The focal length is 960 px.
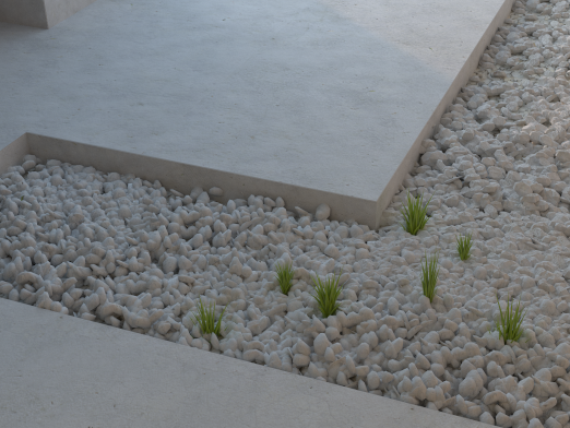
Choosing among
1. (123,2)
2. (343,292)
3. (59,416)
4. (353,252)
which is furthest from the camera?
(123,2)

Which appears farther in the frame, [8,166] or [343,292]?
[8,166]

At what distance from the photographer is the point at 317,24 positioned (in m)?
3.94

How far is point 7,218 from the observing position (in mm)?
2813

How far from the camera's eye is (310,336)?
239 centimetres

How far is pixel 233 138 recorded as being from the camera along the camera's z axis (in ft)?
10.2

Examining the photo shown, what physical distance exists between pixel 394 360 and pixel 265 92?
55.1 inches

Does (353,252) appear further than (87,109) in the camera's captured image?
No

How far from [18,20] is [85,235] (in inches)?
61.8

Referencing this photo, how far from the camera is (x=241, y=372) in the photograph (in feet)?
7.37

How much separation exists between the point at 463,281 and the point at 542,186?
1.80 feet

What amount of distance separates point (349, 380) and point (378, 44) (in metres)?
1.84

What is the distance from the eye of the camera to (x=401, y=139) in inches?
122

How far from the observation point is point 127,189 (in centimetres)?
302

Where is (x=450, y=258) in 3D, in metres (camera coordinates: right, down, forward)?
(0.46, 0.12, 2.66)

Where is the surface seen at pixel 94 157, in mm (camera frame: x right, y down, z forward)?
(-606, -179, 3108)

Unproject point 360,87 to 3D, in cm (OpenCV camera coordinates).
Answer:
(27, -45, 342)

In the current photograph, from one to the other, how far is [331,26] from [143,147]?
1.20 metres

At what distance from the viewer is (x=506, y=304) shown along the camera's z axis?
2.41 m

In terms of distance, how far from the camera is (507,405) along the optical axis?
215 centimetres

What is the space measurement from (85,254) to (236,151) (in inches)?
24.0

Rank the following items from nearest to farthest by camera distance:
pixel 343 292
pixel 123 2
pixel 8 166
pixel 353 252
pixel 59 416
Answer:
pixel 59 416
pixel 343 292
pixel 353 252
pixel 8 166
pixel 123 2

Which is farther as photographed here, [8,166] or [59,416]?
[8,166]
